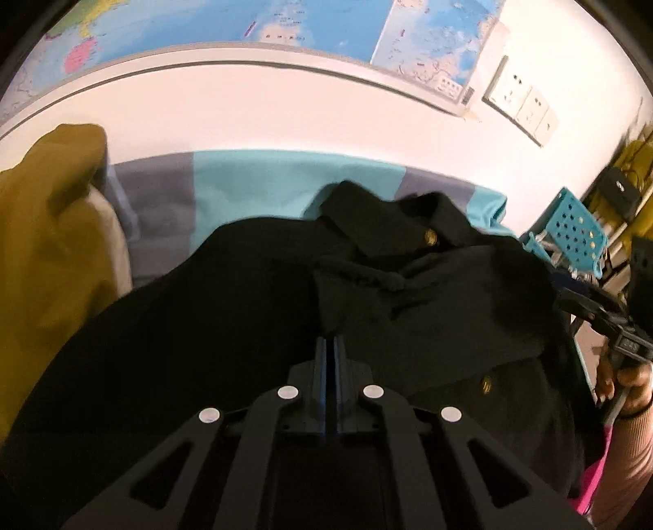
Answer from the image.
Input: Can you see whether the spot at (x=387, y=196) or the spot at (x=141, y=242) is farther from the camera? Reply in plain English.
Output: Between the spot at (x=387, y=196) and the spot at (x=141, y=242), the object deeper in the scene is the spot at (x=387, y=196).
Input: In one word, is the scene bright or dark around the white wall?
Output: Bright
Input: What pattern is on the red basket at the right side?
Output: The basket is blue, with small holes.
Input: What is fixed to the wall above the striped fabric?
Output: A map is on the wall above the striped fabric.
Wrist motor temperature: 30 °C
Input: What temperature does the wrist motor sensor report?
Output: 30 °C
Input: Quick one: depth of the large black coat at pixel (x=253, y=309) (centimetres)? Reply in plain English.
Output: The large black coat at pixel (x=253, y=309) appears at a camera distance of 15.8 cm.
